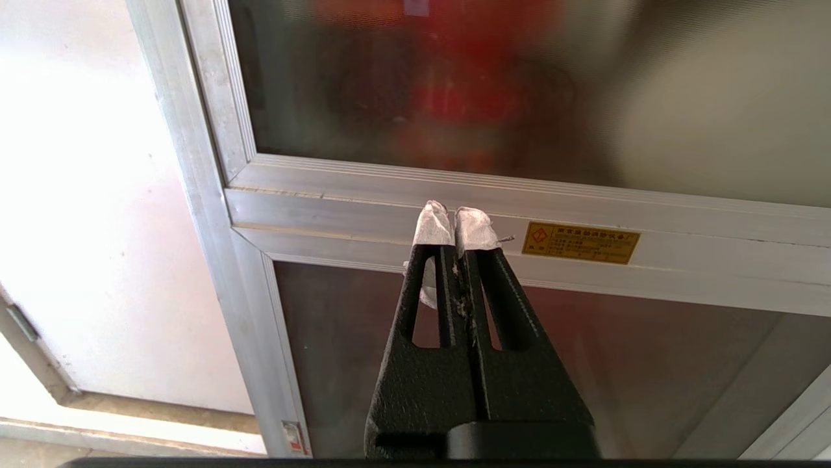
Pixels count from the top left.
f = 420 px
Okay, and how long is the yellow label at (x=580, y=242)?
Approximately 9.2 centimeters

